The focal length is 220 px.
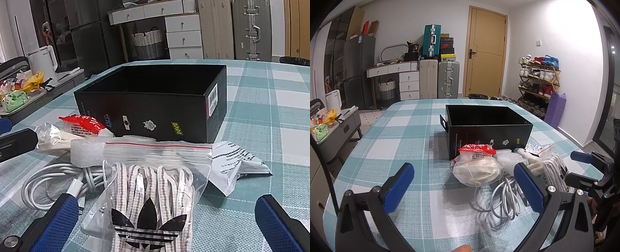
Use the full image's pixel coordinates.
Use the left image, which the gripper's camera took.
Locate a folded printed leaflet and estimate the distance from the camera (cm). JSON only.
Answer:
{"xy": [237, 164], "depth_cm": 18.5}

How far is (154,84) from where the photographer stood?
357mm

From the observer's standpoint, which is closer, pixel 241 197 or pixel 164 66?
pixel 241 197

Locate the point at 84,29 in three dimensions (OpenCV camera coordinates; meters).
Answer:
(-0.898, -1.221, 2.420)

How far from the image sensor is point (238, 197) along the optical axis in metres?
0.178

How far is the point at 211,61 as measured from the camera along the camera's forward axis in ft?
2.073

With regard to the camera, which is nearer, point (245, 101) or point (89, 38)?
point (245, 101)

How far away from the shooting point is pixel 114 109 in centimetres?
24.8

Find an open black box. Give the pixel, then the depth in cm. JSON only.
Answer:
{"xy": [157, 101], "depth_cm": 22.2}

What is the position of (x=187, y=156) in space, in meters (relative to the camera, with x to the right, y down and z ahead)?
(0.024, 0.022, 0.153)

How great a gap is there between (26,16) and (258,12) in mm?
3366

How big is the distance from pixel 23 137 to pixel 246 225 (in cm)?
18.8

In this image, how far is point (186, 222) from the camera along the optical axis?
0.115 meters

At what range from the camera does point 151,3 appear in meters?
1.960

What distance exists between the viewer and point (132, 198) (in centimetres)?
12.5

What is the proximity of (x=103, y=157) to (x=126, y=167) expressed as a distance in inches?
1.39

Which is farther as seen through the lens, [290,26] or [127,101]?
[290,26]

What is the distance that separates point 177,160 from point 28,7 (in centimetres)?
379.4

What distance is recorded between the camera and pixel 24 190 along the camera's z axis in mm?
157

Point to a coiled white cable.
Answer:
(52, 181)
